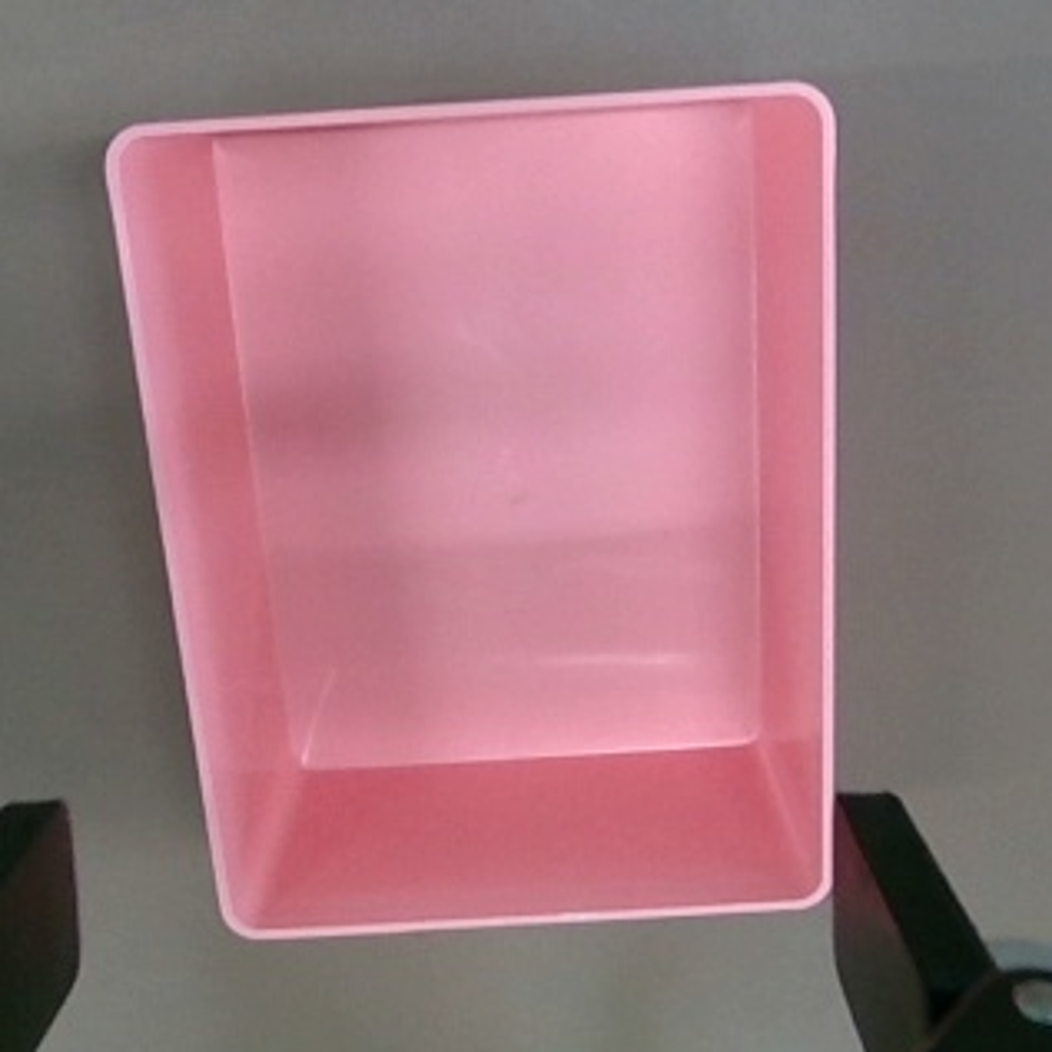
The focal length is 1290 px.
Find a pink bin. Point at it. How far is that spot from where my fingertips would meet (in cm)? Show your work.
Where the fingertips would meet: at (454, 818), depth ≈ 16.4 cm
Pink bin: at (798, 479), depth ≈ 49.0 cm
Ahead = object depth - fingertip depth = 49.0 - 16.4 = 32.6 cm
Right of the fingertips ≈ 10.9 cm
Down from the fingertips ≈ -1.1 cm
Straight-line distance = sqrt(ahead^2 + right^2 + down^2) = sqrt(32.6^2 + 10.9^2 + (-1.1)^2) = 34.4 cm
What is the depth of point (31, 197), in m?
0.526
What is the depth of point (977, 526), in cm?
56.5
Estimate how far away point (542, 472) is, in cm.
55.9
